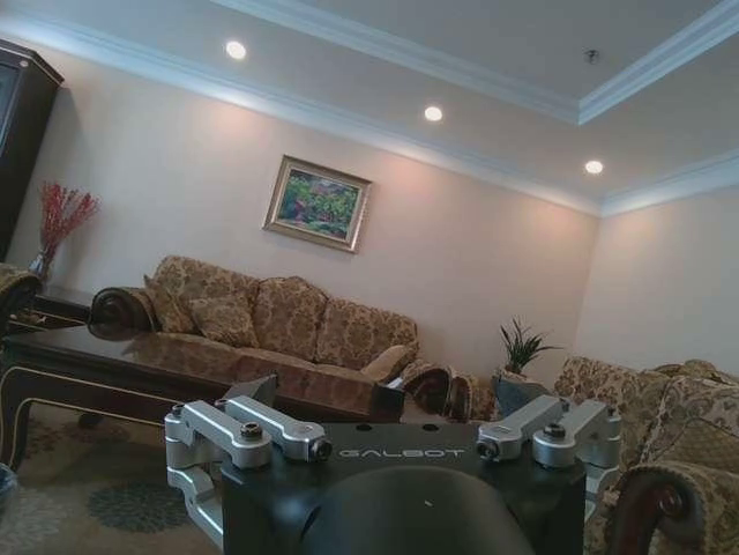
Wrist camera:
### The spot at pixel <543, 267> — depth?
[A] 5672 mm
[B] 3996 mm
B

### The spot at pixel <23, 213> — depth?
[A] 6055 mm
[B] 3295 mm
B

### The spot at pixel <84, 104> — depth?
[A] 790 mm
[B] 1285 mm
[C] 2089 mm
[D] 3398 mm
D

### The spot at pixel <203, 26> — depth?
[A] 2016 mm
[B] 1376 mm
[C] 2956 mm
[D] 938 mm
C

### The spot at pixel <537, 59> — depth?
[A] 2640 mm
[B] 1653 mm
A

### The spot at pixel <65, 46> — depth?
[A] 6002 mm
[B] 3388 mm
B

